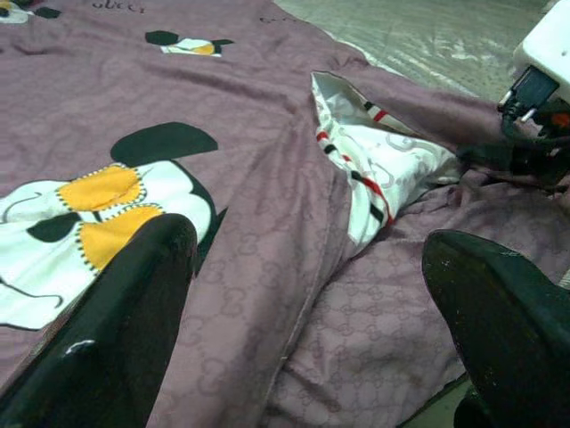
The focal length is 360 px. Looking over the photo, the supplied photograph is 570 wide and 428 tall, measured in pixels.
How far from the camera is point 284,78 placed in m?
0.528

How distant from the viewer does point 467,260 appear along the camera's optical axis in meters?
0.082

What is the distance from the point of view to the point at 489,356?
0.239 feet

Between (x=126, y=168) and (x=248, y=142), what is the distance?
13.0 centimetres

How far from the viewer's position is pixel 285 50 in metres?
0.607

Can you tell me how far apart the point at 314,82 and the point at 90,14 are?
55.3 centimetres

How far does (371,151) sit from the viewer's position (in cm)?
33.3

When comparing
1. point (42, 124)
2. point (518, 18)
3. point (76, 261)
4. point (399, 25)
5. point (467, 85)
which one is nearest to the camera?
point (76, 261)

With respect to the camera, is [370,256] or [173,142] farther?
[173,142]

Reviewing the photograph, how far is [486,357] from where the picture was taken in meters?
0.073

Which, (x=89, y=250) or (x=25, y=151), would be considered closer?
(x=89, y=250)

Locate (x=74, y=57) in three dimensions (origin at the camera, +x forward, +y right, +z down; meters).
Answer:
(0.524, -0.309, -0.226)

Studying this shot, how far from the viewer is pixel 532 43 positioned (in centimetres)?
21.2

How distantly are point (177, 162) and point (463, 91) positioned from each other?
50.0 cm

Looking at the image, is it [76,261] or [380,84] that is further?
[380,84]

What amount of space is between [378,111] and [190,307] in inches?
10.32

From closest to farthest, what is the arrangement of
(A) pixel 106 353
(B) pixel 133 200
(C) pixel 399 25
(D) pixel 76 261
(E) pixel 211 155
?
(A) pixel 106 353, (D) pixel 76 261, (B) pixel 133 200, (E) pixel 211 155, (C) pixel 399 25

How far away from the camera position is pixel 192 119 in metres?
0.428

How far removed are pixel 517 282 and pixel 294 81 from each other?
49.7 cm

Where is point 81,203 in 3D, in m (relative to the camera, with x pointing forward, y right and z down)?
(0.309, -0.175, -0.008)

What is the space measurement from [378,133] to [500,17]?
0.932 m

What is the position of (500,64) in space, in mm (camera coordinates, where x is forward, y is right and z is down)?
(711, 419, -293)

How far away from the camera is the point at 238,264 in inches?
7.93
